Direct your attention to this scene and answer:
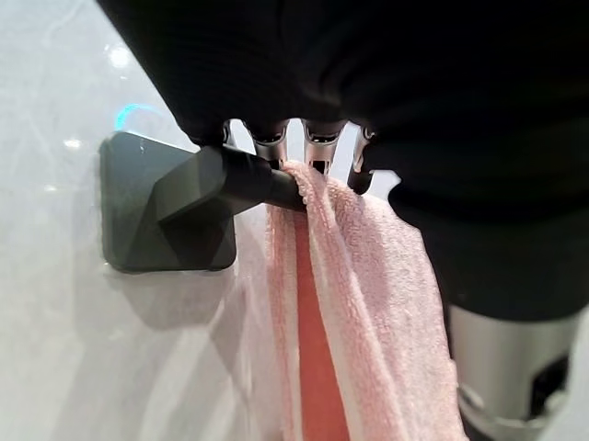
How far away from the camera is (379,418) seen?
142 millimetres

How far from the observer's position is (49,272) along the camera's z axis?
126 millimetres

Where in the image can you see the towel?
[358, 303]

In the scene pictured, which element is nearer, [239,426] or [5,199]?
[5,199]

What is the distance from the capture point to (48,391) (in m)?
0.12

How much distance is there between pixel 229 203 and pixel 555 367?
12.5 cm

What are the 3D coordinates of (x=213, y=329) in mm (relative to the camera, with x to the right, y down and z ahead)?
(-53, 56, 175)

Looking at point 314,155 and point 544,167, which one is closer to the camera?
point 544,167

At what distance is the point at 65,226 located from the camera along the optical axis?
13.3cm

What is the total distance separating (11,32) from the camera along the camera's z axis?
0.13m

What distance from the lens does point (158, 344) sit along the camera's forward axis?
0.500 feet

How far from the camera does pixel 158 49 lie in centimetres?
6.3

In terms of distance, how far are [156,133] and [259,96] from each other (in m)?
0.12

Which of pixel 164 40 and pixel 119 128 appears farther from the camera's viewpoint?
pixel 119 128

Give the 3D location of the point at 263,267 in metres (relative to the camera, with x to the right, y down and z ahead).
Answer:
(-0.027, 0.022, 0.208)

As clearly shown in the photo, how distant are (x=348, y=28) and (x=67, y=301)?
0.498 ft

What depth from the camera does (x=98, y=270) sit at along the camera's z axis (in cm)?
13.9

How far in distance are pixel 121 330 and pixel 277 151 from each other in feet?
0.38
